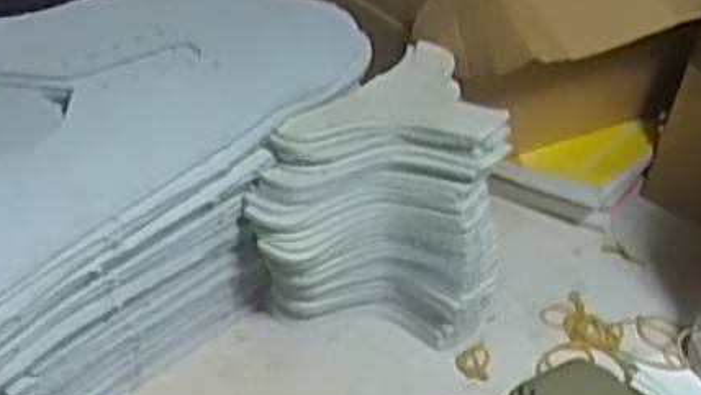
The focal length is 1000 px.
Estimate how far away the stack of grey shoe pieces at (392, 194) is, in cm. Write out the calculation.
Edge pixels: (428, 41), (428, 345)
Real span ~ 15.4 cm
Apparent span = 345 - 41 = 304 px
Distance = focal length * real span / apparent span = 1000 * 15.4 / 304 = 50.7 cm
